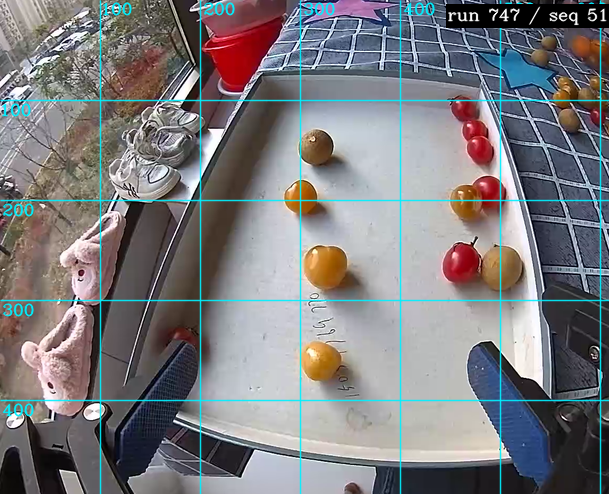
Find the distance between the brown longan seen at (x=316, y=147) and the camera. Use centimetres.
Estimated at 22.8 centimeters.
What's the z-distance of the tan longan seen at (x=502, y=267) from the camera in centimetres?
It's roughly 15.4 centimeters from the lens.
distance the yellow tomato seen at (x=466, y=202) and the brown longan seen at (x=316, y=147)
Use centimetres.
Somewhere around 11.1 centimeters.
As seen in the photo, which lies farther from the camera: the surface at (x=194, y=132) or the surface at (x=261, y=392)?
Looks like the surface at (x=194, y=132).
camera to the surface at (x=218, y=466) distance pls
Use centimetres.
I'd estimate 24.1 centimeters.
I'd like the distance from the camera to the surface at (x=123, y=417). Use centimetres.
Looks like 6.5 centimeters.
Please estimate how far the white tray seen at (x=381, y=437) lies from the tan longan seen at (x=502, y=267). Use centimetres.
That's roughly 11.2 centimeters.
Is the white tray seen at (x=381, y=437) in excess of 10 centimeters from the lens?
Yes.
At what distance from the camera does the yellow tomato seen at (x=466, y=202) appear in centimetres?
The camera is 18.6 centimeters from the yellow tomato seen at (x=466, y=202).
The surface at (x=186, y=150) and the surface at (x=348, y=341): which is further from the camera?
That's the surface at (x=186, y=150).
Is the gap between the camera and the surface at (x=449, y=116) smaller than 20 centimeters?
No.
